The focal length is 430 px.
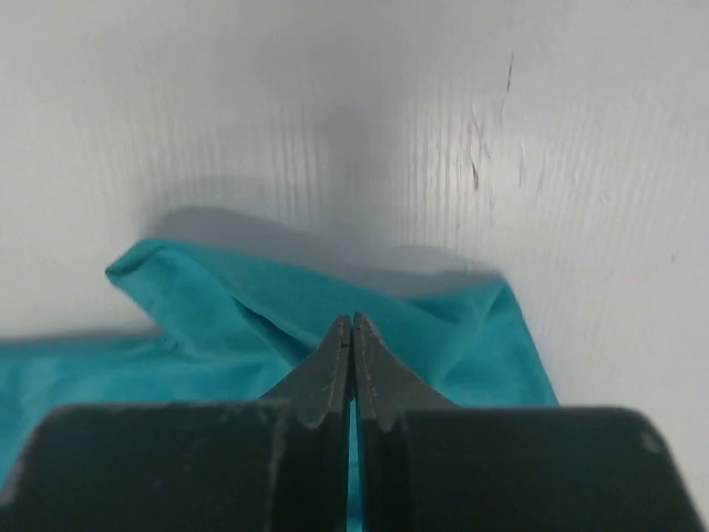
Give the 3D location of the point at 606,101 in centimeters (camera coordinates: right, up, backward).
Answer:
(10.8, 7.3, -18.3)

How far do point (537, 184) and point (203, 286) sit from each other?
0.542ft

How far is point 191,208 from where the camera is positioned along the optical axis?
0.209 metres

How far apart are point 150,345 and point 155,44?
0.474ft

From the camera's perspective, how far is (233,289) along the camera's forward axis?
207 mm

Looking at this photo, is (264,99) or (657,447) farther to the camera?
(264,99)

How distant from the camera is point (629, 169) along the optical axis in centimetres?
19.3

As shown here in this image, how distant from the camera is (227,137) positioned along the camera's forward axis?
196 millimetres

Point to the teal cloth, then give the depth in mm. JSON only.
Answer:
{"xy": [255, 300], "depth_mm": 208}

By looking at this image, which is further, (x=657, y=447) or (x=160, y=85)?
(x=160, y=85)

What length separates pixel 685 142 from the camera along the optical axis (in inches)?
7.42

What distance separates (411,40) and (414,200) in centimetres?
6.7

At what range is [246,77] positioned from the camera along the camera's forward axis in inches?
7.35

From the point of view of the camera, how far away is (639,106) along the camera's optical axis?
0.603 feet

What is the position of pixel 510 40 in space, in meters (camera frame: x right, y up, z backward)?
(0.064, 0.095, -0.176)

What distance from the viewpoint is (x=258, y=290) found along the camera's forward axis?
20.9cm

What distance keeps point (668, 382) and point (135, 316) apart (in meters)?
0.292
